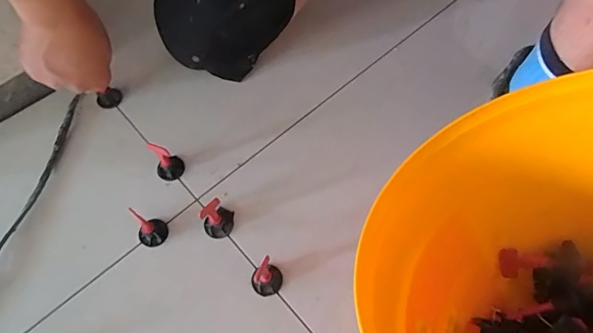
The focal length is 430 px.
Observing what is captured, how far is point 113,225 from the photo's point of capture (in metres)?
0.472

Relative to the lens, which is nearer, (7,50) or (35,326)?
(35,326)

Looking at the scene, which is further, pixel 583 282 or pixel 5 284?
pixel 5 284

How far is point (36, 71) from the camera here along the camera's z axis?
0.439m

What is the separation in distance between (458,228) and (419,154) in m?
0.081

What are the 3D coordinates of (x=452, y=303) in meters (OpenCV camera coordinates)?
(0.121, 0.106, 0.337)

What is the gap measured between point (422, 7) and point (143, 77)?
15.09 inches

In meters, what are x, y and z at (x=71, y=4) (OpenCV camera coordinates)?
(-0.209, -0.151, 0.403)

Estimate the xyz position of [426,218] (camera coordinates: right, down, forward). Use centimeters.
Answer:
(9.0, 3.6, 30.2)

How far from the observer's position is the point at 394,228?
28.2 centimetres

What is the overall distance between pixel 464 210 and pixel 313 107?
25.4 cm

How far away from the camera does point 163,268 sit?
0.457 m

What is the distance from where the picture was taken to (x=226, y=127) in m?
0.526

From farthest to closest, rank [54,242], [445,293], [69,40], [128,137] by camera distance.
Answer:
[128,137]
[54,242]
[69,40]
[445,293]

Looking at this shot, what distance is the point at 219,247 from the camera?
0.470 meters

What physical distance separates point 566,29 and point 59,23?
443mm

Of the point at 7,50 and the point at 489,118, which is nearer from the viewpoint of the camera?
the point at 489,118

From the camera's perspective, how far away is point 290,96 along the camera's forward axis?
538 millimetres

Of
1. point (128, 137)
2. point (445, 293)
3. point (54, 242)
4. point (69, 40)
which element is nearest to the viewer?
point (445, 293)

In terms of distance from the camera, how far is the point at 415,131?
52.2 centimetres

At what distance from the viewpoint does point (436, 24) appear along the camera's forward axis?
0.573m

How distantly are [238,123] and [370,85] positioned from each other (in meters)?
0.173

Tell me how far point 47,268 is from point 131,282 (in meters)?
0.089
